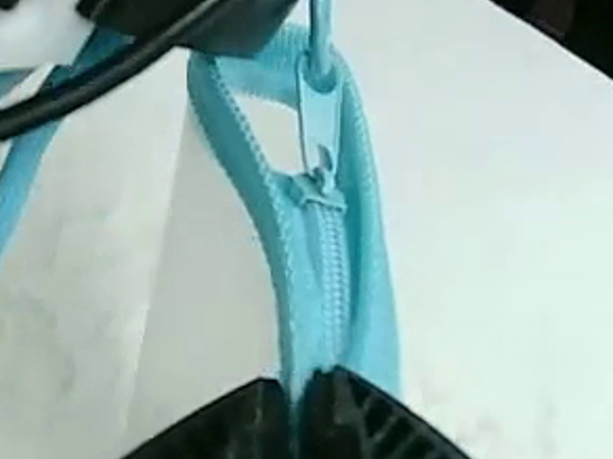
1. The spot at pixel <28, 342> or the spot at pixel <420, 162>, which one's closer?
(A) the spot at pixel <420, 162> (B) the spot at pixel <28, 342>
B
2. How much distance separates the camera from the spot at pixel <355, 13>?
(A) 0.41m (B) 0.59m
A
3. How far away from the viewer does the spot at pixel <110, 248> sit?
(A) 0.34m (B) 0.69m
A
